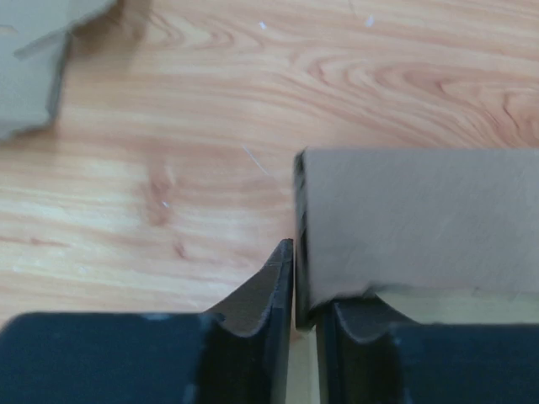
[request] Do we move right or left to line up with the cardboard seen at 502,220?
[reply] Right.
